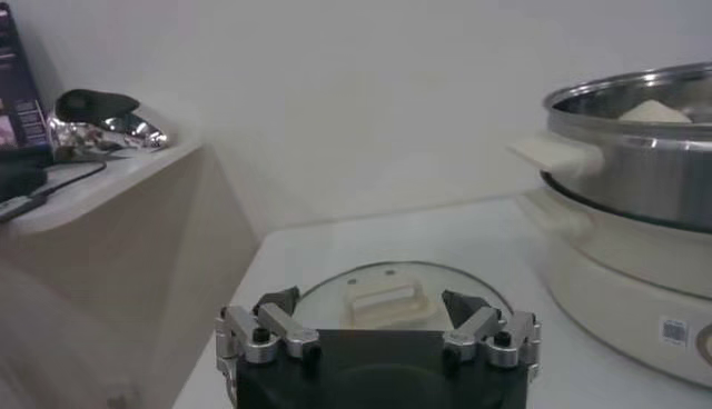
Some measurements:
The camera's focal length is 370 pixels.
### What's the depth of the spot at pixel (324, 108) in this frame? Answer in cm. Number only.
63.5

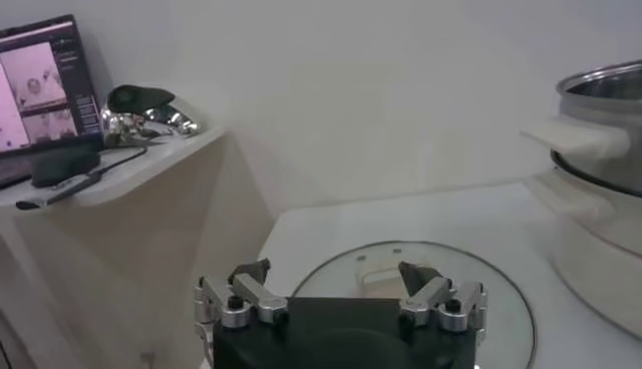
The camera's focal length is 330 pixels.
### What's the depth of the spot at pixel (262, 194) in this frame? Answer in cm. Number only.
72.5

